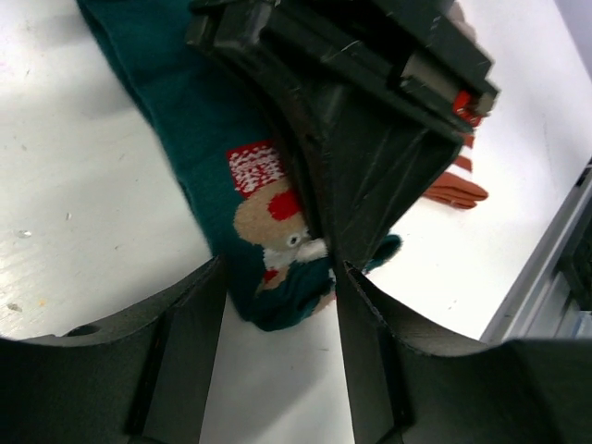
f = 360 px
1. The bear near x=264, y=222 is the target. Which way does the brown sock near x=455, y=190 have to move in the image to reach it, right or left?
left
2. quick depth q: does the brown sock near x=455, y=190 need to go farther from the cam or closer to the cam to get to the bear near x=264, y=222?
closer
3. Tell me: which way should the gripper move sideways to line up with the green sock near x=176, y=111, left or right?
left
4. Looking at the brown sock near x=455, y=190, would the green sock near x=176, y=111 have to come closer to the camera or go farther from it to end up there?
farther
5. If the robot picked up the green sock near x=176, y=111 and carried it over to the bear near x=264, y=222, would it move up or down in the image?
down
